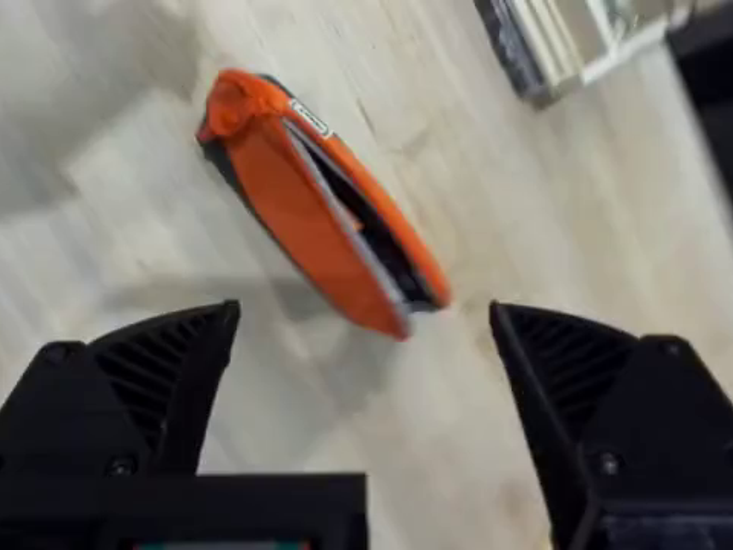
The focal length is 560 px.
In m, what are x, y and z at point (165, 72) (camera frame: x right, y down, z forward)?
(-0.150, -0.152, 0.413)

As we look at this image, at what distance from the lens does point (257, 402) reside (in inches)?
17.57

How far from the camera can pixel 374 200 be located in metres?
0.37

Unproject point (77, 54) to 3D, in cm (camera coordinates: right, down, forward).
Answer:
(-20.7, -15.8, 39.5)

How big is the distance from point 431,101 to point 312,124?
6.26 inches

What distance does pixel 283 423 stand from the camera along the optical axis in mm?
454

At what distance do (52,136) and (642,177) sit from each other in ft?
1.71

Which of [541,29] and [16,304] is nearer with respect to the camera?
[16,304]

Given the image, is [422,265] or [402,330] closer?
[422,265]

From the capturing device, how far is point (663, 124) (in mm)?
559

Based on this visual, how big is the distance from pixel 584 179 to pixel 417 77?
19.0 centimetres

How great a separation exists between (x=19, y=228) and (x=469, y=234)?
0.35 metres

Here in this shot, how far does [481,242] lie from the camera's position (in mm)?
502

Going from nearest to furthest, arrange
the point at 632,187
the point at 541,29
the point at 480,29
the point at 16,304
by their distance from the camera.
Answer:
the point at 16,304
the point at 541,29
the point at 480,29
the point at 632,187

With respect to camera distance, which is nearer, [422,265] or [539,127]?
[422,265]

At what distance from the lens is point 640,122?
0.55 m

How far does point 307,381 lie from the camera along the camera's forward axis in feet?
1.50

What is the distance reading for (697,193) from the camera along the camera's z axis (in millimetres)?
578

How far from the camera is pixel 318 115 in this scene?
1.475 feet

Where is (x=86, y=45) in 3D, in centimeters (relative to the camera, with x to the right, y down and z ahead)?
(-20.2, -16.6, 39.6)

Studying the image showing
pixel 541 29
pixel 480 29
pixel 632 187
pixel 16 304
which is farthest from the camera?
pixel 632 187

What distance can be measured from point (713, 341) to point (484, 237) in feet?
0.98

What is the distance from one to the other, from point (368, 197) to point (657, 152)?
0.35 meters
